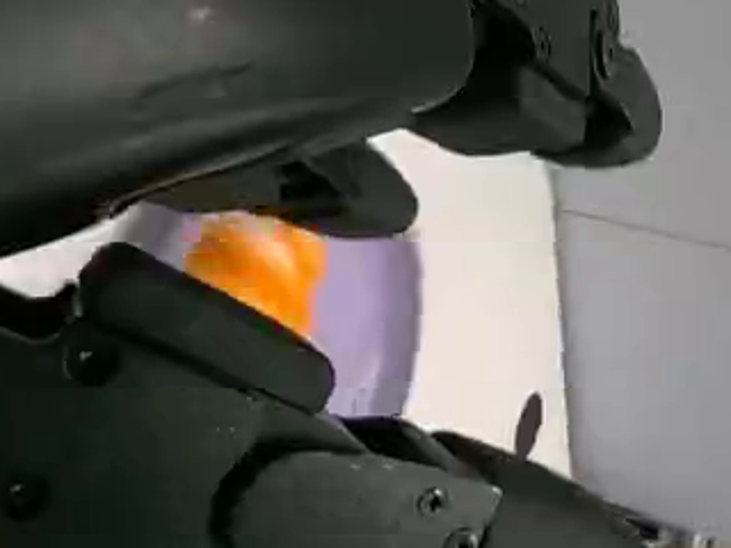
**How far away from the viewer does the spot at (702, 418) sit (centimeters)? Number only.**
67.5

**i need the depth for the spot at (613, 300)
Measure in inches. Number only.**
25.7

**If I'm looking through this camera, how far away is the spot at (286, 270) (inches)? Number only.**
12.1

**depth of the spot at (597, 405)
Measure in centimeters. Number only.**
73.7

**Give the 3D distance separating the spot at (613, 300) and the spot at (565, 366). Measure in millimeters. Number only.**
100

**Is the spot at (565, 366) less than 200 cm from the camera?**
yes

